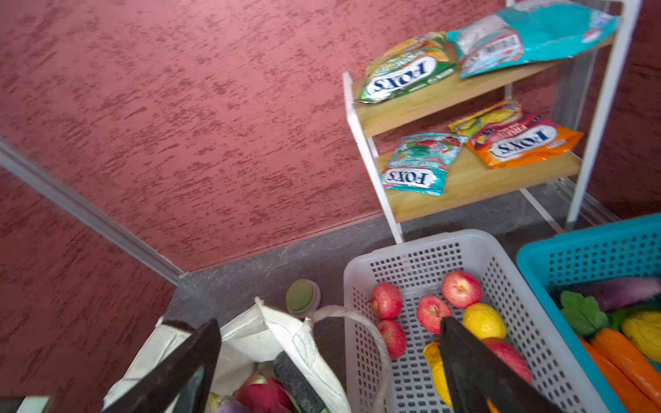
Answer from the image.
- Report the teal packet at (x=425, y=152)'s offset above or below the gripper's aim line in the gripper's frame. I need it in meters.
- Down 0.034 meters
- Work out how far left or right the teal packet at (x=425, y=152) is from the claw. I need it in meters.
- Right 0.191 meters
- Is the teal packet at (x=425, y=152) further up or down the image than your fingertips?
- Up
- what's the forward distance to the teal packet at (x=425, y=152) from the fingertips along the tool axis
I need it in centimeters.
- 36.4 centimeters
